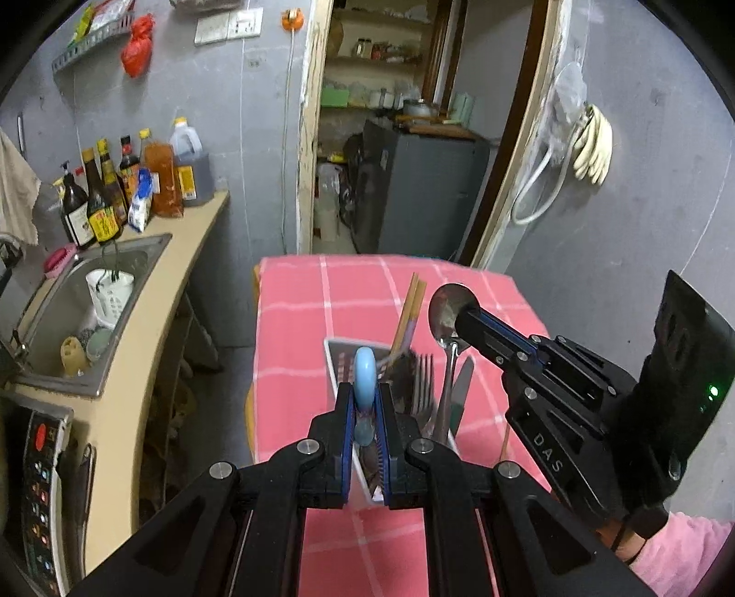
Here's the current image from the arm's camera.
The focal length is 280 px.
Of the green-handled knife located at 462,386 and the grey cabinet located at 414,184, which is a longer way from the camera? Answer in JSON.
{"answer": "grey cabinet"}
Of the surface at 587,322 and the fork located at 425,381, which is a longer way from the camera? Answer in JSON.
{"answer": "surface at 587,322"}
Of the white utensil holder located at 338,352 and the surface at 184,408, which is a longer way from the camera? Answer in JSON.
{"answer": "surface at 184,408"}
Of the metal spoon located at 443,308 and the surface at 206,186, which is a longer way from the camera? Answer in JSON.
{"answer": "surface at 206,186"}
